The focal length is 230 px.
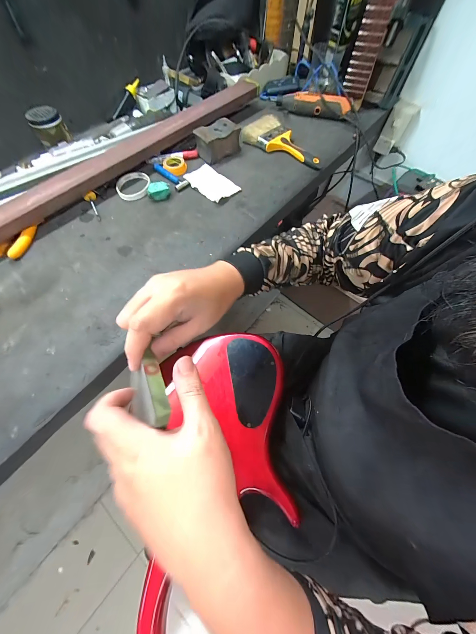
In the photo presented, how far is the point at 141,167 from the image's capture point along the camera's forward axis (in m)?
0.576

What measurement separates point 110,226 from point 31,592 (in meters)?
1.268

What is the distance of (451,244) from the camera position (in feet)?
0.706

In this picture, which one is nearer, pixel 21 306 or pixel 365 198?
pixel 21 306

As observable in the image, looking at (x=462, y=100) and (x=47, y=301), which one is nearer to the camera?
(x=47, y=301)

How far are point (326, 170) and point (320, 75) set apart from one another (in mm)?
346

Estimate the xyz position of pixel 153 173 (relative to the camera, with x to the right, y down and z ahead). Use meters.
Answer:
(-0.213, -0.360, 0.566)

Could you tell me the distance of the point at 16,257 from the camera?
1.452ft

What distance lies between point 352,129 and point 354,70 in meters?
0.184

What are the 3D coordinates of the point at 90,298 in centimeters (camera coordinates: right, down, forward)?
(-26.7, -3.3, 40.8)

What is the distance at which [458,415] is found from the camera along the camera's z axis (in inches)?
7.21

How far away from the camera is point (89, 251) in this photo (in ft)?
1.507

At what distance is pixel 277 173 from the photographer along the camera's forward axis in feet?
1.898

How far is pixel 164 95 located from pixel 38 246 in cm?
58.3

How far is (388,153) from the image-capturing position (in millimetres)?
831

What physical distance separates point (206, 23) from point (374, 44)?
50.0 centimetres

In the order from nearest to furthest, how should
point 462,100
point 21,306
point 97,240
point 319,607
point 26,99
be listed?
point 319,607 < point 21,306 < point 97,240 < point 26,99 < point 462,100

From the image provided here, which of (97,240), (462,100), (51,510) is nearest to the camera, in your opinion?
(97,240)

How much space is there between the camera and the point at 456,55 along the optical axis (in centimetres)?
63.8

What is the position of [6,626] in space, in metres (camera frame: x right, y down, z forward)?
(-0.768, 1.029, 0.748)

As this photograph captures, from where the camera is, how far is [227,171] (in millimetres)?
569

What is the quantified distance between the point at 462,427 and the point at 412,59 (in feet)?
3.234

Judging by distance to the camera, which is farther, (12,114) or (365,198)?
(365,198)
